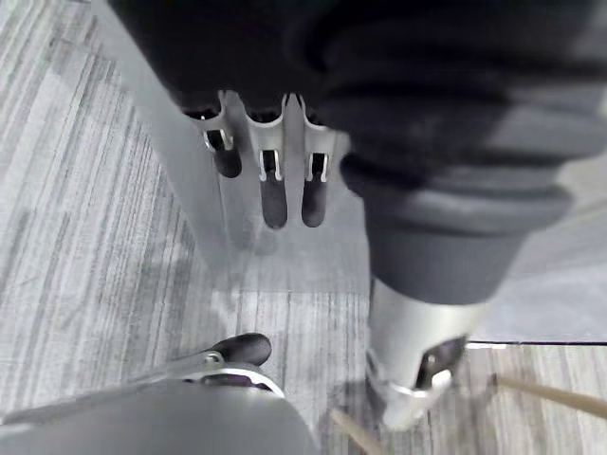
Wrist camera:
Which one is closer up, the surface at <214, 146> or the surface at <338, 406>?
surface at <214, 146>
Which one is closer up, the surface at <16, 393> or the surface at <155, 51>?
surface at <155, 51>
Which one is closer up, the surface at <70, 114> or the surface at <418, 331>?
surface at <418, 331>
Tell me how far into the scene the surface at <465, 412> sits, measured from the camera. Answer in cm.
61.1
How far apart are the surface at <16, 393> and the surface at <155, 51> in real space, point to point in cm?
66.5
